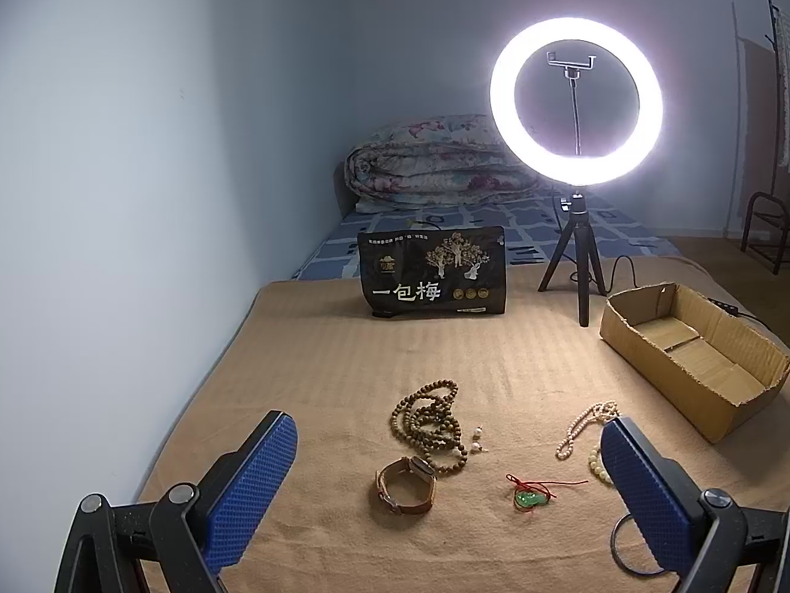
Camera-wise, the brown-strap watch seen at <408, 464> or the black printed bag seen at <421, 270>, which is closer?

The brown-strap watch.

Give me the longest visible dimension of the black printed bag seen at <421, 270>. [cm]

23.6 cm.

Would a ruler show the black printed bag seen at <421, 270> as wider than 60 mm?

Yes.

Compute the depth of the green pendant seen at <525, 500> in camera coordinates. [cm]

30.6 cm.

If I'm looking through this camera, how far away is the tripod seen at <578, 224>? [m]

0.552 m.

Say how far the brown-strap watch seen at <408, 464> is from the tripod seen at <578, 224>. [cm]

43.6 cm.

